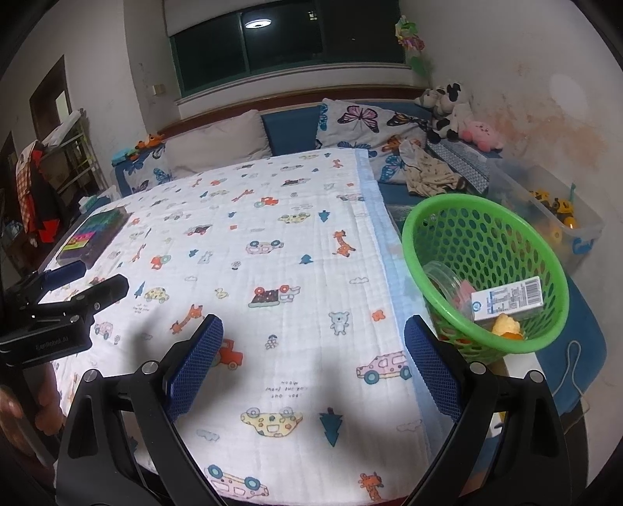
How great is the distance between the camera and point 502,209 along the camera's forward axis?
1.008 ft

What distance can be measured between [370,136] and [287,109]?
57.9 centimetres

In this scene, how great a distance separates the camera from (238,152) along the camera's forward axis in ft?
3.765

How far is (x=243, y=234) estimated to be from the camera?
0.357 metres

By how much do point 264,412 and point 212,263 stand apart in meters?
0.214

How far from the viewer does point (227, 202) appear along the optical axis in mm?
451

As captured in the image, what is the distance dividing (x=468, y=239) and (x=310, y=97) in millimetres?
1422

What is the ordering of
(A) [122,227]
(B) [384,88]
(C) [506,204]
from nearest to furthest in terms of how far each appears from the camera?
(A) [122,227], (C) [506,204], (B) [384,88]

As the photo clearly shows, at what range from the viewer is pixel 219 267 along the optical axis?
30.7 cm

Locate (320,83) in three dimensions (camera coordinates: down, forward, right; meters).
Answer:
(-1.355, 1.605, 0.060)

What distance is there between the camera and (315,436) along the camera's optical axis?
0.144 metres

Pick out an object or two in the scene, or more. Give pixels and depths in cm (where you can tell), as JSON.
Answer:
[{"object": "clear plastic cup", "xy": [444, 278]}, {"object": "green basket", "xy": [506, 218], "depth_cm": 30.5}, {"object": "small carton", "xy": [508, 300], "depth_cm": 22.9}]

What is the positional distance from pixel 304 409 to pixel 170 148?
57.59 inches

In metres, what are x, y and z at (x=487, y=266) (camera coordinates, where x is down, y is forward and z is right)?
(0.030, 0.366, 0.328)

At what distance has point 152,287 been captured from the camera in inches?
11.53

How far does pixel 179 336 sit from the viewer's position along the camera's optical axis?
227 millimetres

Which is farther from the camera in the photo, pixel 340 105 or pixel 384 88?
pixel 384 88

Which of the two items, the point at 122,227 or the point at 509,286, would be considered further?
the point at 122,227
